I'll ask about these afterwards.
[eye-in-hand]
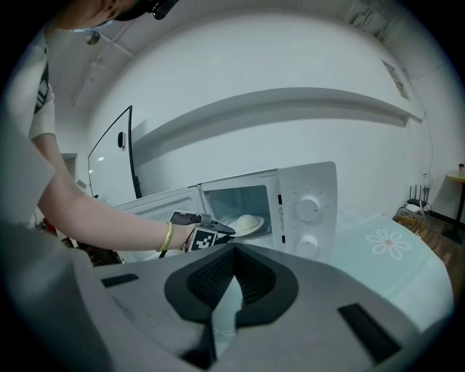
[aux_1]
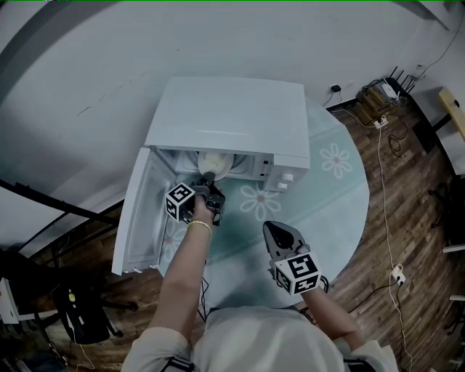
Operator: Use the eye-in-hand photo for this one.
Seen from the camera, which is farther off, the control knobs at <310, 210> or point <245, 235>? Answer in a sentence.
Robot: The farther one is point <245, 235>.
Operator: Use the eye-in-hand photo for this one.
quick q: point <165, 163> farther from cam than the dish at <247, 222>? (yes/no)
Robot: yes
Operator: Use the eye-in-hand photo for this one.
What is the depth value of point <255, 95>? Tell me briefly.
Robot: Maybe 58.5cm.
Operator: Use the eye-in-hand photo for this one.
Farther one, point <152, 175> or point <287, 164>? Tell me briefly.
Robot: Point <152, 175>, I'd say.
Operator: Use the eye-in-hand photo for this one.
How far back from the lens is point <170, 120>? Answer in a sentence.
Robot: I'd say 65.2cm.
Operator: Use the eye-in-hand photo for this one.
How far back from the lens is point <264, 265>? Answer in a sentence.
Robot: It's about 6.4cm away.
